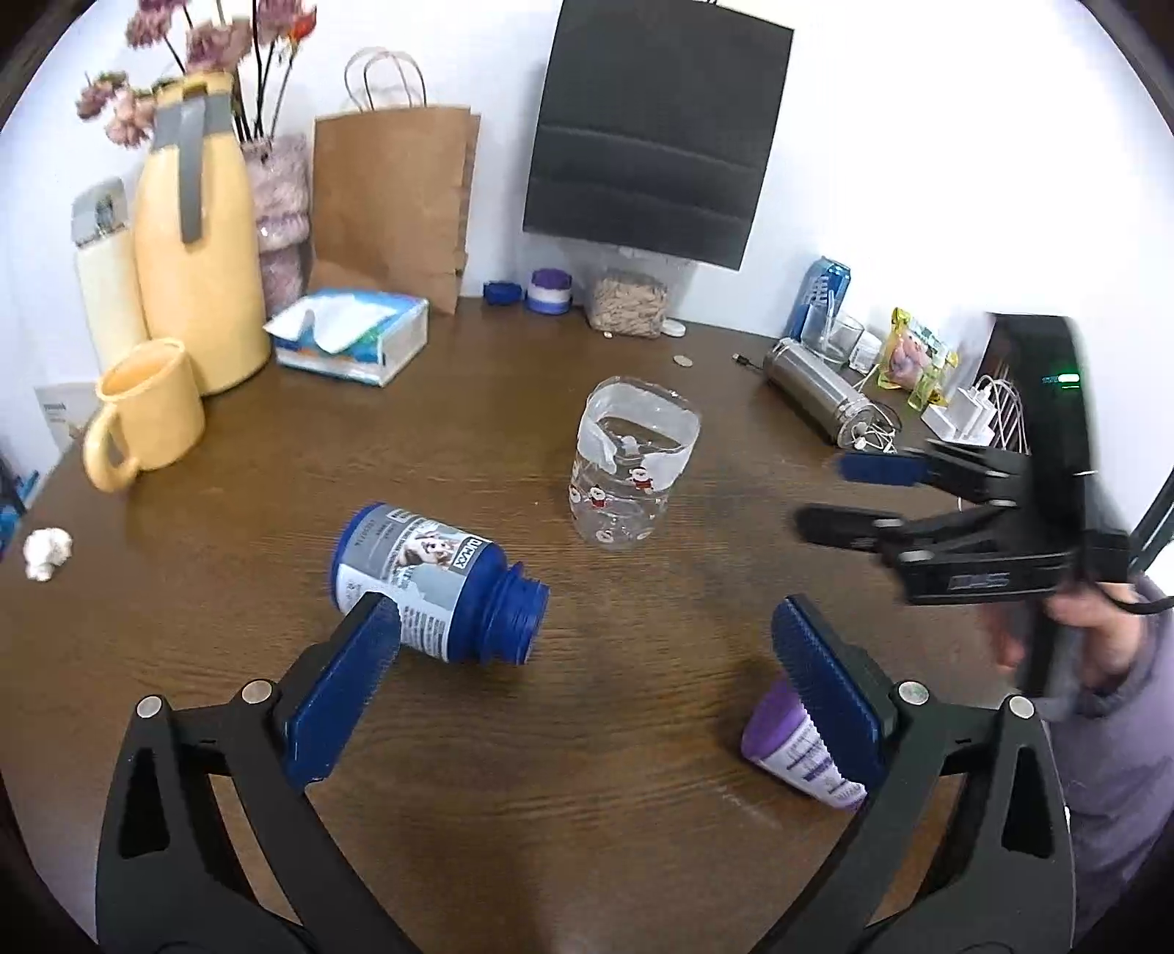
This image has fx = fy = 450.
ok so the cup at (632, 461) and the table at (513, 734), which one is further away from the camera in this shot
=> Looks like the cup.
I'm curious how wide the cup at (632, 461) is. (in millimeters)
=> Just about 61mm.
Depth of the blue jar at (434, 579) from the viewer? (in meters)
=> The blue jar at (434, 579) sits about 0.178m away.
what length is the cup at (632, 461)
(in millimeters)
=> Somewhere around 103mm.
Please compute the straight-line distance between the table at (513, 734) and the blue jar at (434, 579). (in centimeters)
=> Best guess: 8.6cm.
